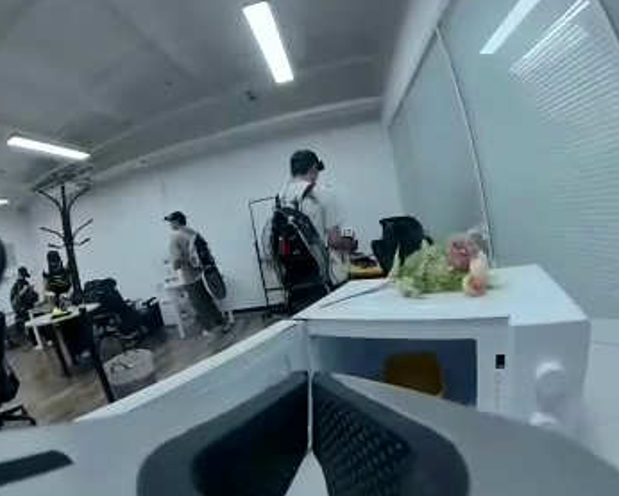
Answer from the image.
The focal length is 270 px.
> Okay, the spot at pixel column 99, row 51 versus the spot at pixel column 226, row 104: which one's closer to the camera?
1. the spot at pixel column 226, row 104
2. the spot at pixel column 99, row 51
2.
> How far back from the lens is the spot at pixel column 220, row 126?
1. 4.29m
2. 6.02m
1.
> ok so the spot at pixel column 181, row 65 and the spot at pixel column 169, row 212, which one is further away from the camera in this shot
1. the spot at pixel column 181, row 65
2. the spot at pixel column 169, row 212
2.
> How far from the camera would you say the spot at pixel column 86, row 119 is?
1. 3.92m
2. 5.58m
1.
